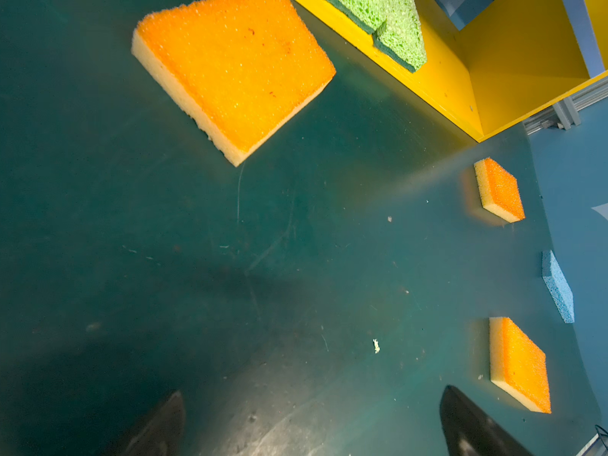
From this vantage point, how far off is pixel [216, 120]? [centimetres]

13.6 cm

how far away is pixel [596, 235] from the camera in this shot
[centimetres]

55.5 cm

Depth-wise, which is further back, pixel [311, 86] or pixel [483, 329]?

pixel [483, 329]

